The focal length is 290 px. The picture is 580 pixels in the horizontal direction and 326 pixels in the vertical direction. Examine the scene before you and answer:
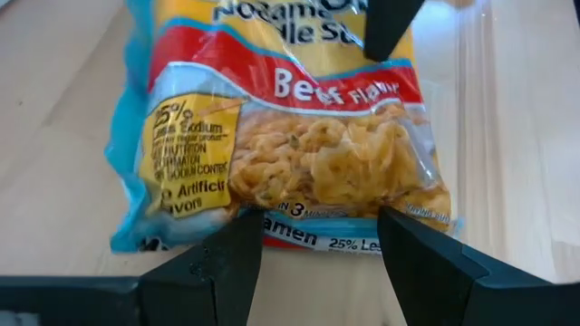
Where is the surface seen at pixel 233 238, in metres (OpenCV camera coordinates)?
(-0.016, 0.019, 0.077)

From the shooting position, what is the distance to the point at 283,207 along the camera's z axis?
0.098 metres

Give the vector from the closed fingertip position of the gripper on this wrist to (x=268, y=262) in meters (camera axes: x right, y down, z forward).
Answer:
(-0.020, 0.019, 0.007)

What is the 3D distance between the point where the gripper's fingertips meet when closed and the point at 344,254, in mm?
24

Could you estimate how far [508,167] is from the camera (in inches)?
5.97

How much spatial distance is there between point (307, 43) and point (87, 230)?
0.359ft

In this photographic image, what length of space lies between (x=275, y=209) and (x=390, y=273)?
0.139 ft

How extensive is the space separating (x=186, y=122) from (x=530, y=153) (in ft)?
0.575

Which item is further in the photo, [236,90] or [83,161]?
[83,161]

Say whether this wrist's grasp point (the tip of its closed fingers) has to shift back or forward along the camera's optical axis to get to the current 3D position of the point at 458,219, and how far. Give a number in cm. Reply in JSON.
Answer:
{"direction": "forward", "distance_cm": 2.6}

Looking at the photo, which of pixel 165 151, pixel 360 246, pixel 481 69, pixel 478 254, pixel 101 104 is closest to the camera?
pixel 478 254

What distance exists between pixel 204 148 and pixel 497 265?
82 mm

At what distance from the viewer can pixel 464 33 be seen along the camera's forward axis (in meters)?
0.188

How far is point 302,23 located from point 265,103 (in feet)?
0.119

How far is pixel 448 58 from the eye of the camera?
0.581 feet

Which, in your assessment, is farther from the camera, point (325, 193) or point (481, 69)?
point (481, 69)

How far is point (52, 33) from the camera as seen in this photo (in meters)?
0.145

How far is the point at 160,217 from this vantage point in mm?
91

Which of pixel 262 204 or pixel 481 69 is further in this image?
pixel 481 69

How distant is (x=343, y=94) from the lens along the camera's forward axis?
10.2 centimetres

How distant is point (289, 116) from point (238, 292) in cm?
5.5

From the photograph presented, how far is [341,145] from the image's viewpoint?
95mm

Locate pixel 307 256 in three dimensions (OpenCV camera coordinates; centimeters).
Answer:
(0.6, 3.7, 11.9)

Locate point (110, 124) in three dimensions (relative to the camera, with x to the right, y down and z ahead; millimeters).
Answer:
(-82, -19, 130)

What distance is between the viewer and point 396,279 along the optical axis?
9.0 cm

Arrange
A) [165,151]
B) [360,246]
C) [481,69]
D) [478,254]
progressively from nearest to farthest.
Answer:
[478,254], [165,151], [360,246], [481,69]

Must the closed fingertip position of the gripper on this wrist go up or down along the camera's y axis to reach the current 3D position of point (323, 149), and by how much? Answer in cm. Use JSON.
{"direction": "up", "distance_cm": 2.4}
